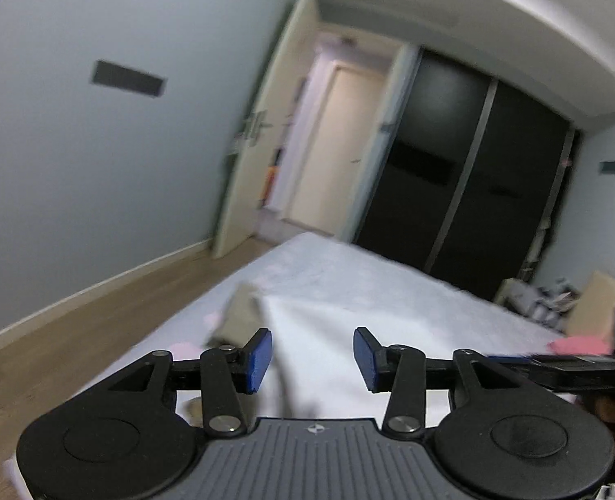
Need depth of point column 291, row 252 from the camera. Tell me briefly. -> The depth of point column 291, row 252 is 1.33 meters.
Tell me the distance from the camera to point column 280, row 221. Answer in a sentence. -> Point column 280, row 221 has a depth from the camera of 3.91 meters.
camera distance: point column 301, row 143 less than point column 517, row 193? Return a boolean. -> false
Between point column 280, row 221 and point column 517, row 193, what's the distance? Answer in a sentence. -> Point column 280, row 221 and point column 517, row 193 sit about 2.80 meters from each other.
At what distance from the camera does point column 540, row 294 appear? Answer in a sentence. -> The distance from the camera to point column 540, row 294 is 1.84 meters.
how far between point column 291, row 252 and point column 232, row 197
Answer in a sentence. -> The actual distance between point column 291, row 252 and point column 232, row 197 is close to 0.96 meters.
